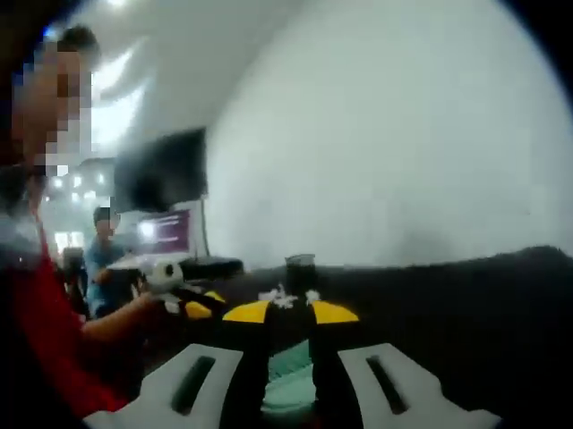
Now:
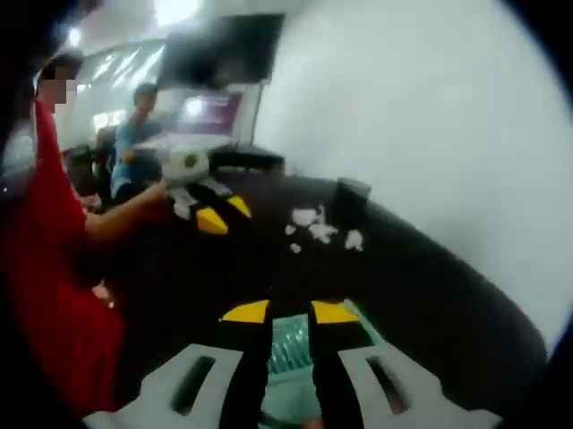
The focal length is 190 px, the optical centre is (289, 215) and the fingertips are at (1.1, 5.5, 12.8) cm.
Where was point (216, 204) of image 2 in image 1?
[197, 299]
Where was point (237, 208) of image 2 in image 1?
[215, 298]
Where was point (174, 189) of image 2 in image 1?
[160, 294]
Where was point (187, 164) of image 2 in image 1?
[167, 271]
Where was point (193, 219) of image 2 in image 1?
[183, 311]
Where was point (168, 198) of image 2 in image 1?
[158, 301]
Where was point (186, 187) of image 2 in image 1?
[170, 291]
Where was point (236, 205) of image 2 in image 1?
[213, 296]
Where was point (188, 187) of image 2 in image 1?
[171, 291]
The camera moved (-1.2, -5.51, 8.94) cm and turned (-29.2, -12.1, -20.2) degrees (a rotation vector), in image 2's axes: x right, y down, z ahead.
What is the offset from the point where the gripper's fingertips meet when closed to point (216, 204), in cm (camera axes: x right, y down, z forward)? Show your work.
Match in image 1: (197, 299)
Lens distortion: too large to triangulate
Depth by eye ≈ 27.3 cm
Right of the camera ≈ -11.1 cm
Down from the camera ≈ -1.7 cm
Offset = (right, down, depth) - fingertips = (-11.1, -1.7, 27.3) - (1.1, 5.5, 12.8) = (-12.2, -7.2, 14.5) cm
Would the fingertips close on that exact spot? no
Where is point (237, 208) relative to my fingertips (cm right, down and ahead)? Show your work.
Match in image 1: (215, 298)
Lens distortion: too large to triangulate
Depth by eye ≈ 25.7 cm
Right of the camera ≈ -7.2 cm
Down from the camera ≈ -0.9 cm
Offset = (right, down, depth) - fingertips = (-7.2, -0.9, 25.7) - (1.1, 5.5, 12.8) = (-8.3, -6.4, 12.9) cm
Would the fingertips close on that exact spot? no
